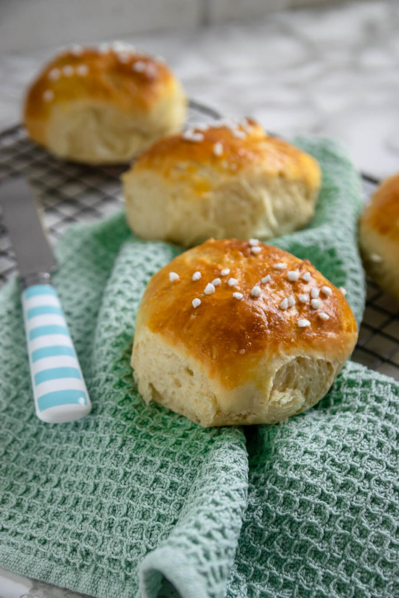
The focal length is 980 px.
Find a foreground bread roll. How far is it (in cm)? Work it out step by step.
Location: (239, 334)
Edge pixels: (133, 345), (354, 325)
Apparent size = √((354 - 133)² + (345 - 325)²) = 222 px
Actual size ≈ 9.3 cm
Distance = focal length · actual size / apparent size = 980 · 9.3 / 222 = 41.1 cm
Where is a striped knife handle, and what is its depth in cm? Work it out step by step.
Location: (52, 358)
Edge pixels: (35, 285), (67, 420)
Apparent size = √((67 - 35)² + (420 - 285)²) = 139 px
Actual size ≈ 6.1 cm
Distance = focal length · actual size / apparent size = 980 · 6.1 / 139 = 43.0 cm
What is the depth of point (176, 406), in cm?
41.6
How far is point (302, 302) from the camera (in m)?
0.41
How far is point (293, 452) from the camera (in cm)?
39.2
